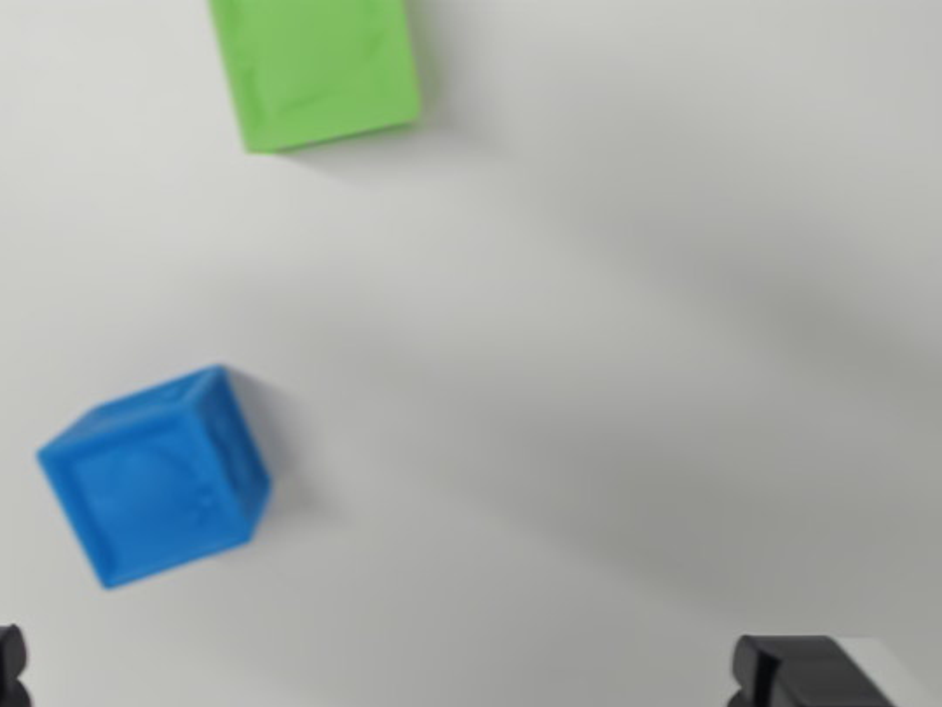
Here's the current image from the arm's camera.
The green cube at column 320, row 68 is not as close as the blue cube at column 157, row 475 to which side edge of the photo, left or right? left
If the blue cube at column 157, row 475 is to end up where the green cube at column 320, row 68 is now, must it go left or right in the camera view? right
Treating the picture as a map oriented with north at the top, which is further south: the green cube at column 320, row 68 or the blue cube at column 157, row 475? the blue cube
